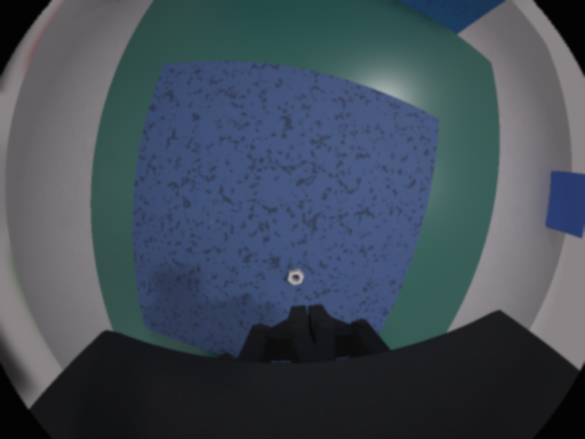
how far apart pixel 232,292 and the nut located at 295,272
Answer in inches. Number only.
2.7
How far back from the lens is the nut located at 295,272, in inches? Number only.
7.1
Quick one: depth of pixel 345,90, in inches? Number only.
6.2
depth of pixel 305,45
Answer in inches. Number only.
5.7
